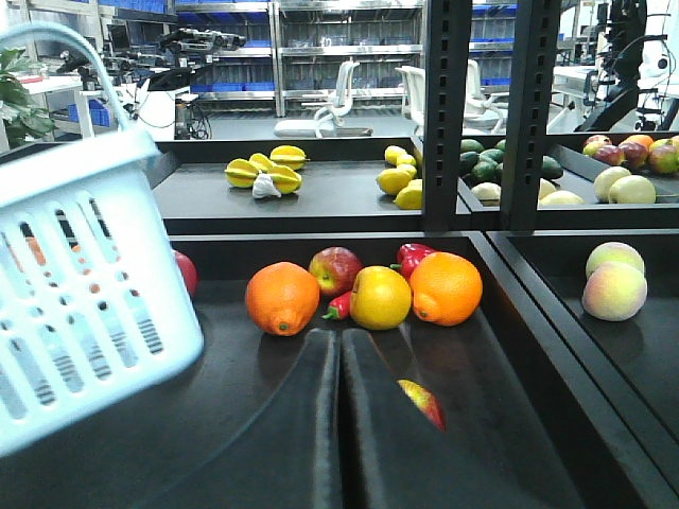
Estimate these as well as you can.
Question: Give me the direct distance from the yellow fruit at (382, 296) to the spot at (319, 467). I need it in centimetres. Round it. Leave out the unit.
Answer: 60

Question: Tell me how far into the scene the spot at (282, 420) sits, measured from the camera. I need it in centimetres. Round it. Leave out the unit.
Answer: 8

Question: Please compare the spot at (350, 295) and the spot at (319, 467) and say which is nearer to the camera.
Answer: spot at (319, 467)

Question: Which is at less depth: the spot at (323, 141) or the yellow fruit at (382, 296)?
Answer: yellow fruit at (382, 296)

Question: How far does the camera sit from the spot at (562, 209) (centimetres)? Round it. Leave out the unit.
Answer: 91

